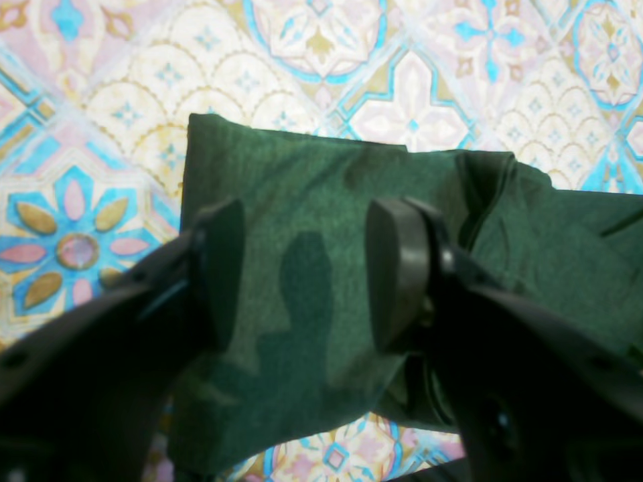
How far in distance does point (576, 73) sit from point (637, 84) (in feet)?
0.24

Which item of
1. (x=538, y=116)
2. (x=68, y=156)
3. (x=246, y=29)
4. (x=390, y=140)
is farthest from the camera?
(x=538, y=116)

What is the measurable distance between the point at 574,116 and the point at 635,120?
0.07 metres

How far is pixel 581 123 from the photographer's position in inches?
11.13

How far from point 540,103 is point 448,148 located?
9.1cm

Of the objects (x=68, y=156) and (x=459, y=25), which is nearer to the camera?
(x=68, y=156)

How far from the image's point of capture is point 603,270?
0.28 metres

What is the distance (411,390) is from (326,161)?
0.14 m

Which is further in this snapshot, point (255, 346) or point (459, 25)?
point (459, 25)

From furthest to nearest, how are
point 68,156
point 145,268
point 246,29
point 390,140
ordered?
point 390,140
point 246,29
point 68,156
point 145,268

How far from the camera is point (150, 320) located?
0.07 metres

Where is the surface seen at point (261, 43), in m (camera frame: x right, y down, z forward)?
(-0.033, -0.107, 0.198)

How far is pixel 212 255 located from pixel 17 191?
0.13 metres

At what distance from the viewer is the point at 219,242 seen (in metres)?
0.10

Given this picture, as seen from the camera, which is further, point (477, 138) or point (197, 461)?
point (477, 138)

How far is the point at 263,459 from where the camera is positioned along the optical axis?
201mm

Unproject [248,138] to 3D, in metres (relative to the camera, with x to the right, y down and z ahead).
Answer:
(-0.036, -0.051, 0.180)

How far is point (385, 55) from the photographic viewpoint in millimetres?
224

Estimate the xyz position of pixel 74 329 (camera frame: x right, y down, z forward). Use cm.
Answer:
(-4.4, 1.6, 6.3)

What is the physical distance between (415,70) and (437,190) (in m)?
0.08

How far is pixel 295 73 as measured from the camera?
205 mm

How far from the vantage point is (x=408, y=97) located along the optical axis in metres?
0.23

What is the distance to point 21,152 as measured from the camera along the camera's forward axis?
161mm
